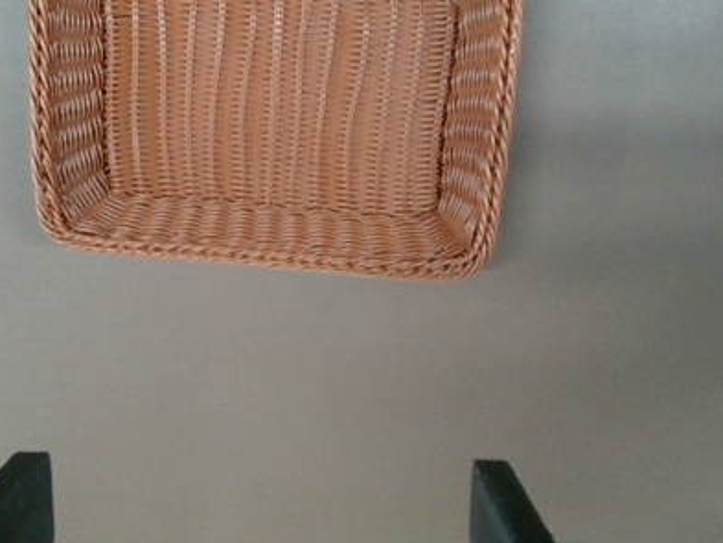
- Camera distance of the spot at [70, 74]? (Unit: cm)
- Around 51.8 cm.
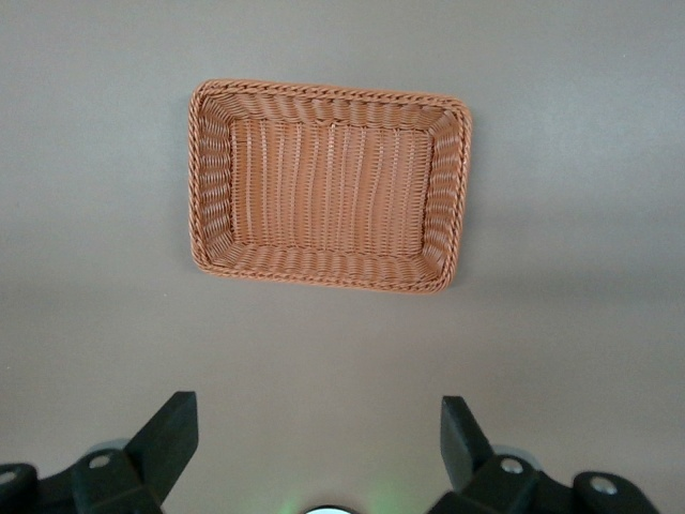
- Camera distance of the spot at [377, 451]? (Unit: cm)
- Around 65.7 cm.
